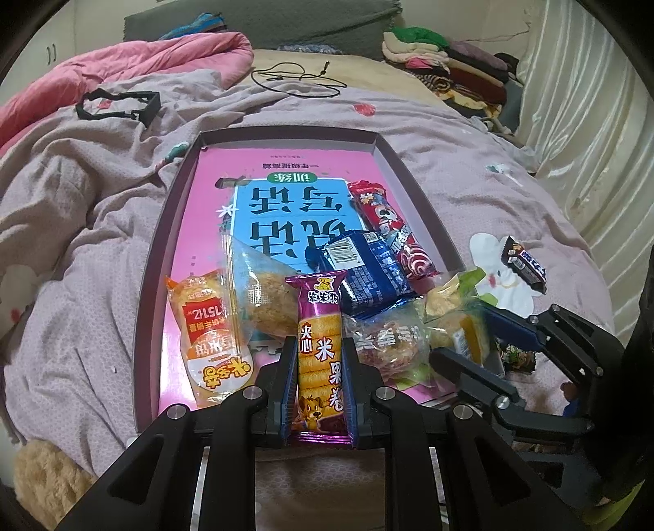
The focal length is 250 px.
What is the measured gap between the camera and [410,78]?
90.4 cm

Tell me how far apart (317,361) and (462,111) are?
182.1cm

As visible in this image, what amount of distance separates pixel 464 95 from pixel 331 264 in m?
1.82

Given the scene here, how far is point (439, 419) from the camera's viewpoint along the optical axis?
0.221 feet

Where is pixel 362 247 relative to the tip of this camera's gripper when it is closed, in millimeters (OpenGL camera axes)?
(29, 57, -43)

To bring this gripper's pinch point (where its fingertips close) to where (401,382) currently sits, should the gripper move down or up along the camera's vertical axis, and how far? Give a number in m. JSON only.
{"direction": "down", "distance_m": 0.028}

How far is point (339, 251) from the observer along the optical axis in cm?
16.8

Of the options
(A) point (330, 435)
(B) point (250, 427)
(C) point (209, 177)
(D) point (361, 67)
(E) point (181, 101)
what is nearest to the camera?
(B) point (250, 427)

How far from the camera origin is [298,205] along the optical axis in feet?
0.73

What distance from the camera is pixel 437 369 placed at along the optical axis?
123 millimetres

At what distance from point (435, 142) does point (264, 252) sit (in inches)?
14.55

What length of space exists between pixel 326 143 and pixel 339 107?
0.656 ft

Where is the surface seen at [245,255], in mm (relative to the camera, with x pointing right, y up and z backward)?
(-42, 13, -134)

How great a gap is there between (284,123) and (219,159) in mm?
133

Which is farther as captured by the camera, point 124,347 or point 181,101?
point 181,101

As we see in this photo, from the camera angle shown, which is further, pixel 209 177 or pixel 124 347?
pixel 209 177

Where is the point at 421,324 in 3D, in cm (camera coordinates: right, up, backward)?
(5.9, -2.7, -14.0)

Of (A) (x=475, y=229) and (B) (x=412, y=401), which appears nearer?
(B) (x=412, y=401)

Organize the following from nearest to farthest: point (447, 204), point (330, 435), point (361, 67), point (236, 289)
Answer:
point (330, 435), point (236, 289), point (447, 204), point (361, 67)

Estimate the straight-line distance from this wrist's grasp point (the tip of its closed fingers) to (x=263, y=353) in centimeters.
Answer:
3.6

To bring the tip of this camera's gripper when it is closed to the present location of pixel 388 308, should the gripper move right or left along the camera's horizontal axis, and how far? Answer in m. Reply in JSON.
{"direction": "right", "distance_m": 0.043}

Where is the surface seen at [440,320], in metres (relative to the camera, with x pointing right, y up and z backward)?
(0.071, -0.025, -0.139)

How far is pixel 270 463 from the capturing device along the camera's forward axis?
0.390ft

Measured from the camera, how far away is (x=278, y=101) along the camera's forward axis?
389 millimetres

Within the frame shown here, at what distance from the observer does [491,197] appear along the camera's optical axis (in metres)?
0.26

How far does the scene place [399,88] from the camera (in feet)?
2.24

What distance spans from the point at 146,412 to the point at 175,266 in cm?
11.0
